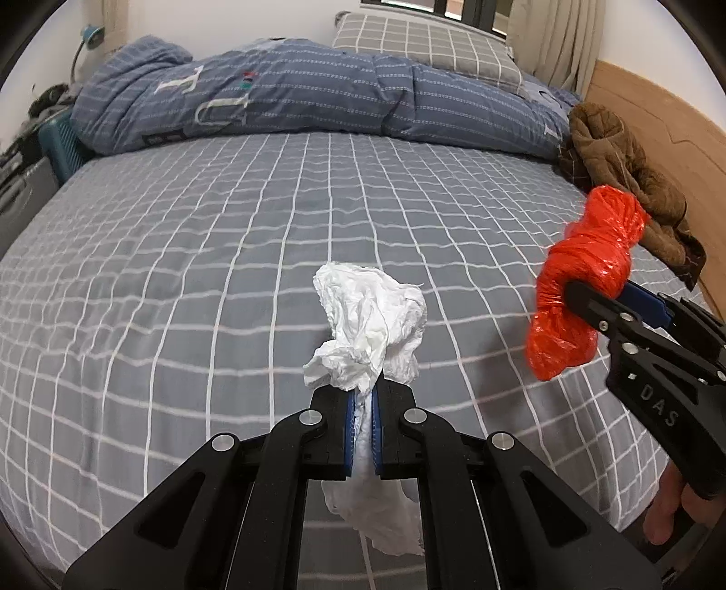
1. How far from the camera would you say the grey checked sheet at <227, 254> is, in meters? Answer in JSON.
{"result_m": 0.270}
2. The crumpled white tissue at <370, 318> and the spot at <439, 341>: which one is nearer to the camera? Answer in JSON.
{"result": "crumpled white tissue at <370, 318>"}
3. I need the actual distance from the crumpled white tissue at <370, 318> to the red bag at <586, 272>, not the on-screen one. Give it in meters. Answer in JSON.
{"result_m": 0.120}
